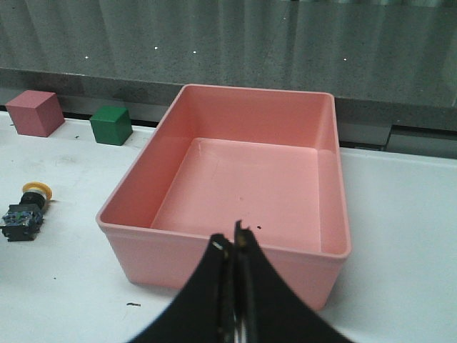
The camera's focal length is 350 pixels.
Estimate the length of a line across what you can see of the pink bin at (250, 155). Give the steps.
Real size: about 23.5 cm
Edges: (126, 172), (345, 204)
Apparent size = sqrt((345 - 126)^2 + (204 - 172)^2) = 221 px
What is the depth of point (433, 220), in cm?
47.0
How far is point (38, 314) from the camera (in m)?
0.372
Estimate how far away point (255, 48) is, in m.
0.702
